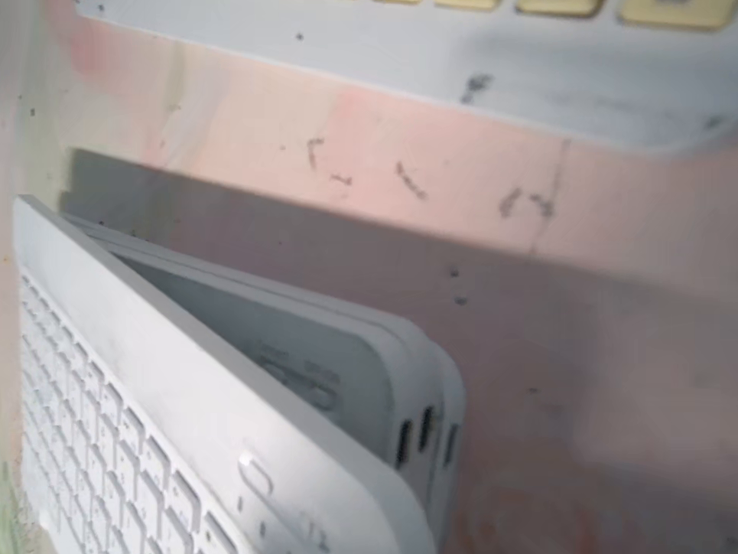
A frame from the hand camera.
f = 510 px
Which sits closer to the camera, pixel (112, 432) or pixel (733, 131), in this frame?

pixel (733, 131)

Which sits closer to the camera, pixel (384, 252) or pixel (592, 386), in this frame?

pixel (592, 386)

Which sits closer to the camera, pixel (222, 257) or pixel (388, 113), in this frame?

pixel (388, 113)

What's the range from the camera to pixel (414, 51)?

108 millimetres

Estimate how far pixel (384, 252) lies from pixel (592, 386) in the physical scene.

47 millimetres

